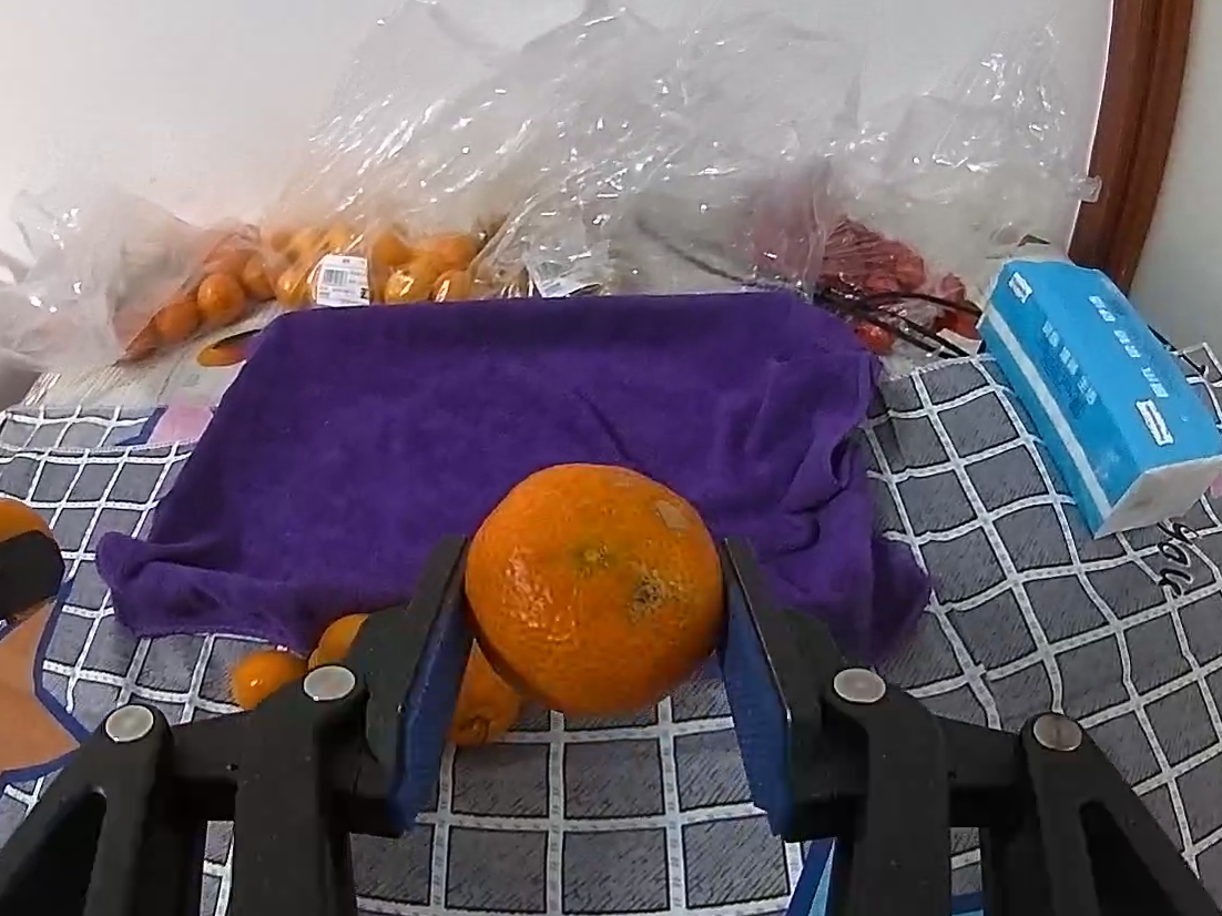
Query: With the gripper opened to 9 cm, will the larger orange near column 590, row 576 fit between the fingers? Format: JSON
Result: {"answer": true}
Query: Distance of the purple towel near column 368, row 435 relative to the blue tissue pack near column 1132, row 440 (centimetres)? Format: JSON
Result: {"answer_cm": 39.3}
Query: Guess how far the larger orange near column 590, row 576 is from the lens. (in centimetres) Format: JSON
Result: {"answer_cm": 9.4}
Query: What's the distance from my viewpoint to the blue tissue pack (centimetres)? Format: JSON
Result: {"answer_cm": 24.1}
